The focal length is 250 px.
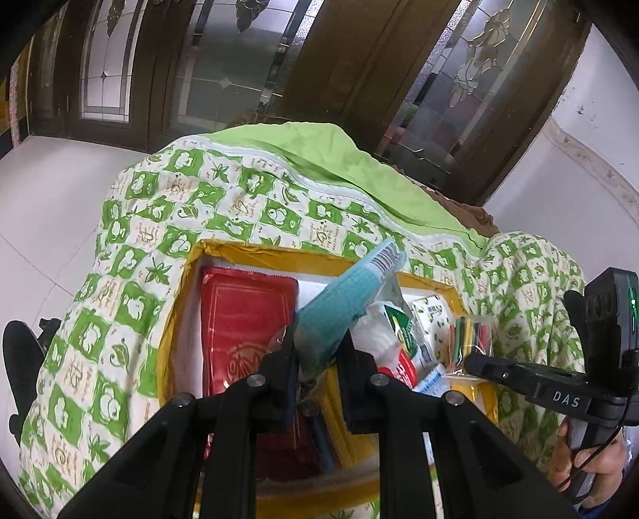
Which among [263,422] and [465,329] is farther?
[465,329]

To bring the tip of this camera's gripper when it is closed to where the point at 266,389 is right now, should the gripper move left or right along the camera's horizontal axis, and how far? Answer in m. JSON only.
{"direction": "left", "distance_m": 0.017}

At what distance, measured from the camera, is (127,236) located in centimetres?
19.7

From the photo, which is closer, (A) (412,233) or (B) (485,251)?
(A) (412,233)

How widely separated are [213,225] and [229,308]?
9.3 cm

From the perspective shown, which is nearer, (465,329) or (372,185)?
(465,329)

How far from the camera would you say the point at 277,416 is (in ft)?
0.218

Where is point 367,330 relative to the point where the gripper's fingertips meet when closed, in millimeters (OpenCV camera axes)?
(39, 13, 54)

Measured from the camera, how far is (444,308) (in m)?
0.262

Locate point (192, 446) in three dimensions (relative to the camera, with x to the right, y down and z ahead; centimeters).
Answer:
(-3.8, 5.4, 5.3)

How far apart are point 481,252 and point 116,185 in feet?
1.933

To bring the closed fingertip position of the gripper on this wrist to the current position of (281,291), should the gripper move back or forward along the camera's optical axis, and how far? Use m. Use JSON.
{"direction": "forward", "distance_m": 0.069}

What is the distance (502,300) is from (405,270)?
18.3cm

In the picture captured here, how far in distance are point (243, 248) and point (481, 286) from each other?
1.164 feet

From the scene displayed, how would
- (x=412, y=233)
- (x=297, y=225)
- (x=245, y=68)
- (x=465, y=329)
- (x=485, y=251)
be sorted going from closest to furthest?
(x=465, y=329) → (x=297, y=225) → (x=412, y=233) → (x=485, y=251) → (x=245, y=68)

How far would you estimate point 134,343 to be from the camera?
13.4cm

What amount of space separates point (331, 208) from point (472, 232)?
30.5 centimetres

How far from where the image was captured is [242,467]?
0.141 feet

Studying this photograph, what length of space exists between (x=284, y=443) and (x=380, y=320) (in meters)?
0.123

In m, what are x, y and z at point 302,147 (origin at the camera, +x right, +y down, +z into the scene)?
(-0.021, -0.166, 0.306)

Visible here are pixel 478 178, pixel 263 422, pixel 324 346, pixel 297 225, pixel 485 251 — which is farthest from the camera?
pixel 478 178

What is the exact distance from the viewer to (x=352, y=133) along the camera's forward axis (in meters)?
0.859

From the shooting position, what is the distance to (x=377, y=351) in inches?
6.62

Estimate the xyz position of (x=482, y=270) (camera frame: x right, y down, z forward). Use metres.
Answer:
(0.274, 0.004, 0.342)

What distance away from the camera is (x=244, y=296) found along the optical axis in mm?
179

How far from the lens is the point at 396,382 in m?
0.077

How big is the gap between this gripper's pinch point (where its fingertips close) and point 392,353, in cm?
7.5
